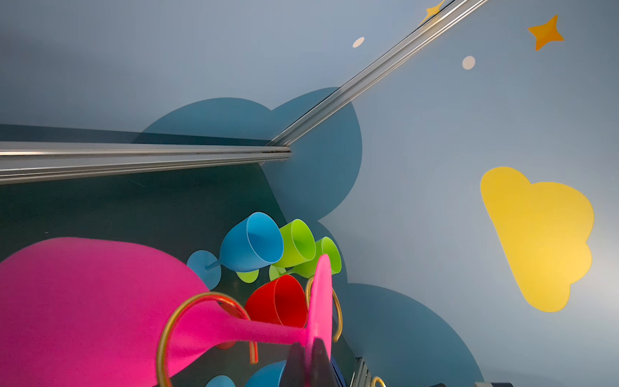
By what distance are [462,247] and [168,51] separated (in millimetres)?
726

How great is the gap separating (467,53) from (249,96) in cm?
49.9

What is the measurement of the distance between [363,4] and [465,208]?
0.497m

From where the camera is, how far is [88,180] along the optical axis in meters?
0.356

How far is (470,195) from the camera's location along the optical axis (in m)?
0.621

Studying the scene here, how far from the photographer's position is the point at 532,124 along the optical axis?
55.9cm

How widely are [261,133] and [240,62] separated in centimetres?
32.0

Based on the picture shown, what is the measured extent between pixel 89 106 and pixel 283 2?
263mm

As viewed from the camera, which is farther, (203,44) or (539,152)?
(539,152)

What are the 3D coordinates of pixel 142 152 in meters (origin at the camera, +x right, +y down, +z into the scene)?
(-0.245, -0.055, 0.358)

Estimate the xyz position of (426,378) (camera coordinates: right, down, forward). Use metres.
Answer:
(0.367, 0.542, 0.733)

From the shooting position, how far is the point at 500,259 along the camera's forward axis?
616 millimetres

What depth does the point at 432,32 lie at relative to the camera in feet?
1.925

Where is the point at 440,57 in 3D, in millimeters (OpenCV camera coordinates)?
(307, -293, 604)

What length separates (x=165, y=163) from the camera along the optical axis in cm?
39.0

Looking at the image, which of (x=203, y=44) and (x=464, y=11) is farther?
(x=464, y=11)

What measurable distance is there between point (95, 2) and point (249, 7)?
0.145 meters

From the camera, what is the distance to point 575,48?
20.48 inches

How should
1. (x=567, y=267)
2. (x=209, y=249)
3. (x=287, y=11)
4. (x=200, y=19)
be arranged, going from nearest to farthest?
(x=200, y=19) → (x=287, y=11) → (x=209, y=249) → (x=567, y=267)

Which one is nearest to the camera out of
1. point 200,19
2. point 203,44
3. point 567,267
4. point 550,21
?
point 200,19

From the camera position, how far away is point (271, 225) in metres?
0.422

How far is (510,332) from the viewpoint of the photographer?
2.065ft

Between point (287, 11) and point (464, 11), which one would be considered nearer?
point (287, 11)
